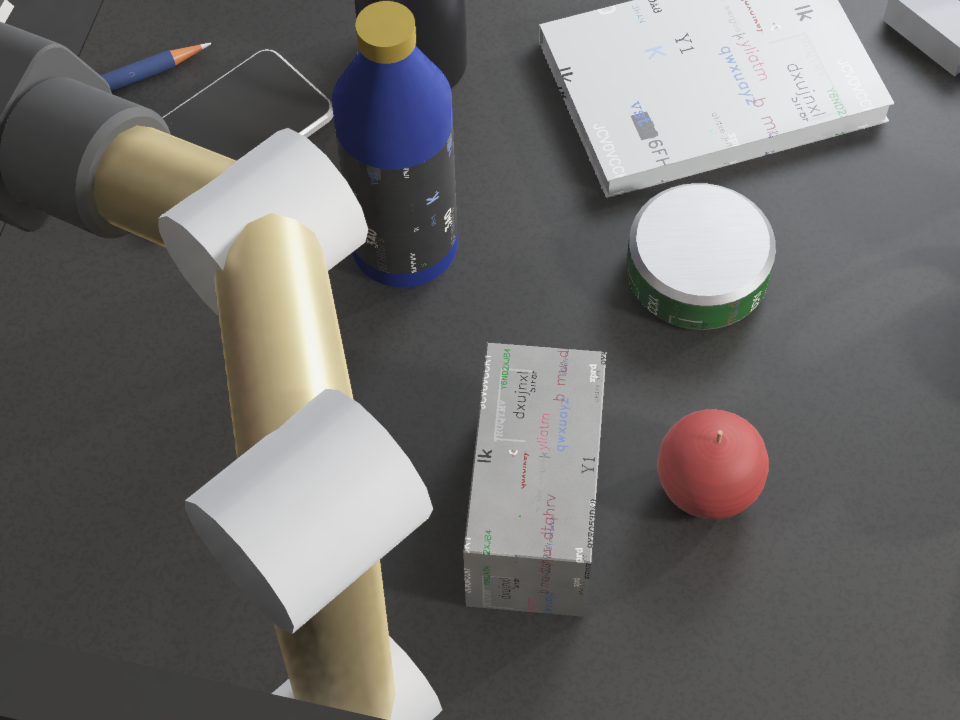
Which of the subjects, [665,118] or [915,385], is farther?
[665,118]

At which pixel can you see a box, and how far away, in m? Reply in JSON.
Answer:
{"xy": [534, 480], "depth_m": 0.901}

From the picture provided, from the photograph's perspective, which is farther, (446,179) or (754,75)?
(754,75)

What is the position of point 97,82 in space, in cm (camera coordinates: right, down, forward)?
(-16.3, -11.8, 74.9)

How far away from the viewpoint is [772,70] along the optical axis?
1.100 meters

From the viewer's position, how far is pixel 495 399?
92.4 cm

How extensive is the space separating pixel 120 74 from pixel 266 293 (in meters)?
0.538

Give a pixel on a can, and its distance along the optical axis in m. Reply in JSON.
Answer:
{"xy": [700, 256], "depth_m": 1.013}

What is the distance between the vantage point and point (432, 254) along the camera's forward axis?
1025 mm

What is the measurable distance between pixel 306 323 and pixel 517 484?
0.307 m

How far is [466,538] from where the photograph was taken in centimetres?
88.5

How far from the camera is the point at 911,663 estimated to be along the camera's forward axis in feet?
3.043

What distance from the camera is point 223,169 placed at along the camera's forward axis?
67.7 cm

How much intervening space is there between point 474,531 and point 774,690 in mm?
182

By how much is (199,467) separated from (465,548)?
0.187 metres

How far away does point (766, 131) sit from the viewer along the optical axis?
3.534 feet

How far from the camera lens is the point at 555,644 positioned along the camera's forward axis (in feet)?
3.067

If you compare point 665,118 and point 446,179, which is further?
point 665,118

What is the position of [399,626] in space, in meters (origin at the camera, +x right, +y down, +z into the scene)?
(-0.043, 0.142, 0.941)
